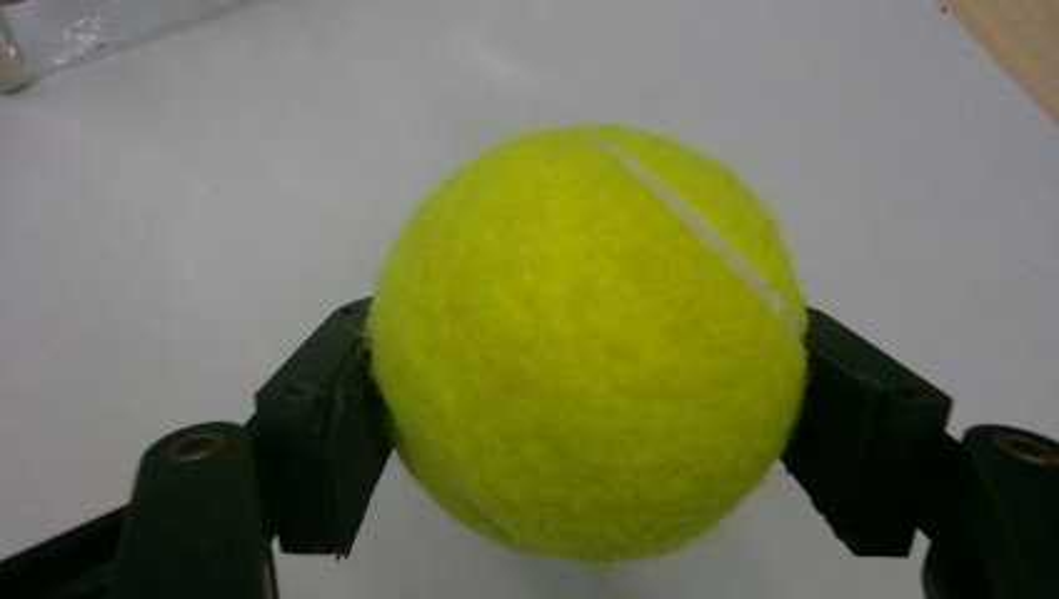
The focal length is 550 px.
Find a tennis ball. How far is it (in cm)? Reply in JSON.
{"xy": [585, 318], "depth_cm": 6.2}
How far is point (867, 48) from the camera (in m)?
0.225
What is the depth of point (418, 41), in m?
0.206
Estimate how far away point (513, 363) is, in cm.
6.3
